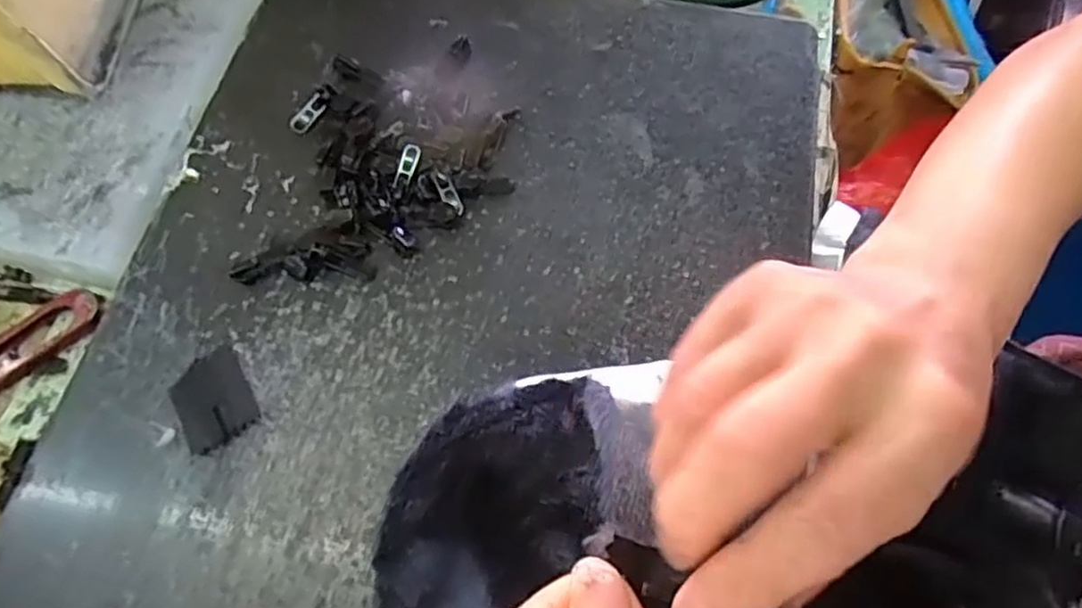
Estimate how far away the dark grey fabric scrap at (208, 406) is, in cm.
28.3
